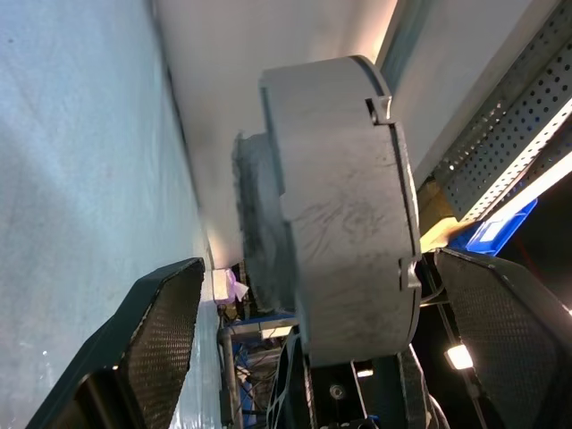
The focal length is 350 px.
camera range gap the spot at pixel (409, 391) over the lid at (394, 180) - 3.4cm
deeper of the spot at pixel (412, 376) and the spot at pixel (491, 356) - the spot at pixel (412, 376)
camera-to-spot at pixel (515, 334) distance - 7.1cm
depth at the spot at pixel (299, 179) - 8.5cm
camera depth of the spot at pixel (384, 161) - 8.6cm
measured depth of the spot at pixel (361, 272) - 8.6cm
